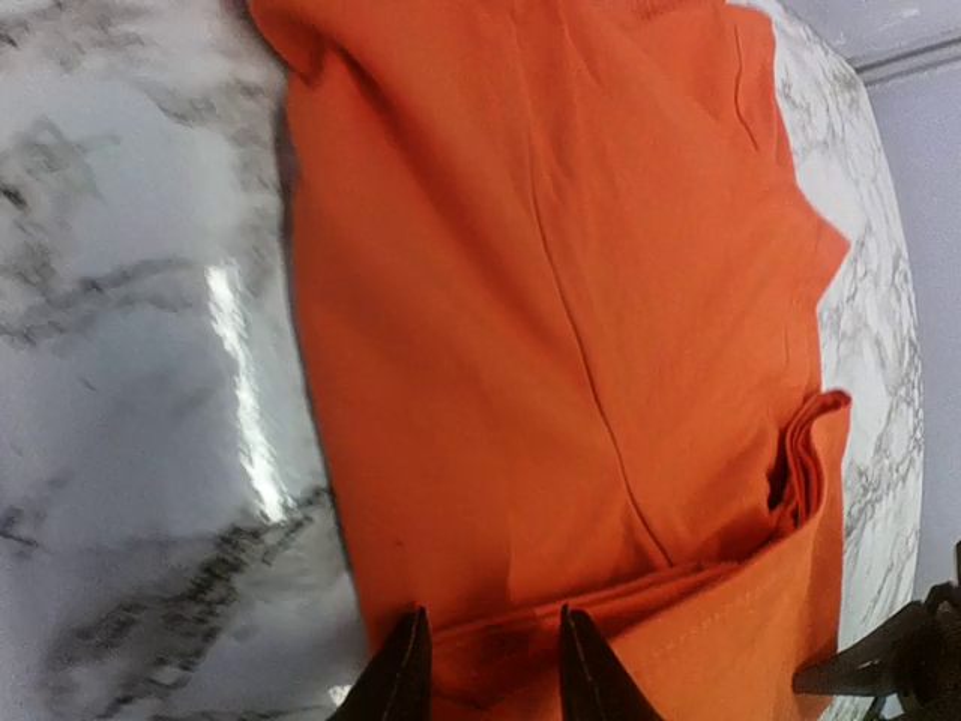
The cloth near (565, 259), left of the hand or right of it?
right
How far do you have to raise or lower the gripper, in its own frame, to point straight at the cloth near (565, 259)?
0.062 metres up
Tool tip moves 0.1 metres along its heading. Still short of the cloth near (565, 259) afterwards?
no
